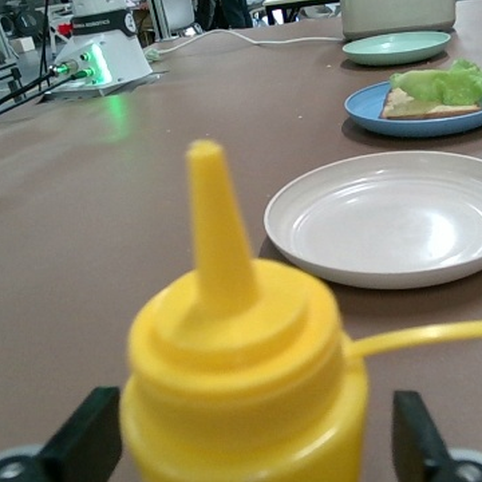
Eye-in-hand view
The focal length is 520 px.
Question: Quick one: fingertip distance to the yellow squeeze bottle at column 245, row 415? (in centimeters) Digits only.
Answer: 9.7

